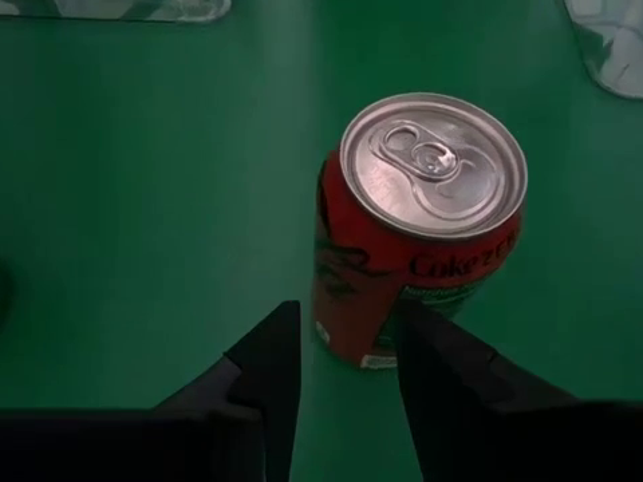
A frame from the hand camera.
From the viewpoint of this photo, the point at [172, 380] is 21 cm away.
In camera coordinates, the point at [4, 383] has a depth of 21 cm.
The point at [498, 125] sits 14 cm from the camera.
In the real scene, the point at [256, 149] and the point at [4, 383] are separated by 19 cm, point to point.
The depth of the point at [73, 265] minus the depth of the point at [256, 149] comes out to -5 cm.
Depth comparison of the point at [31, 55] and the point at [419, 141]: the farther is the point at [31, 55].
